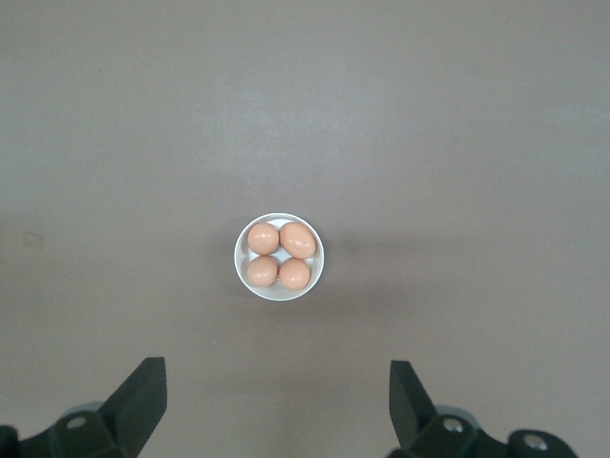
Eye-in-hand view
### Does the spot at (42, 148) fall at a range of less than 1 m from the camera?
Yep

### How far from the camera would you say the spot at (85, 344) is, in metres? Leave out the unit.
0.577

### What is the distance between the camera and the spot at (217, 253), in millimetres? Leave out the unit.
556

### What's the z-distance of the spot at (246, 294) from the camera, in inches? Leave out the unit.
22.2

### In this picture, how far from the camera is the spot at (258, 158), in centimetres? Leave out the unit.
53.7

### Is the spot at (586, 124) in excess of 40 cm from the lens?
Yep

